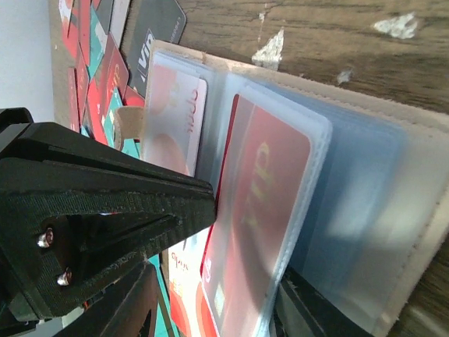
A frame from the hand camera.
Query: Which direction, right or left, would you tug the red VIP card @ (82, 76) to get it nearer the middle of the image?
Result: right
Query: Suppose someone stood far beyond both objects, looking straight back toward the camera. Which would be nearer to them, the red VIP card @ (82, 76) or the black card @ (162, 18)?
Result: the red VIP card
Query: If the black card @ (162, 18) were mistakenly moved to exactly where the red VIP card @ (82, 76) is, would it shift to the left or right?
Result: left
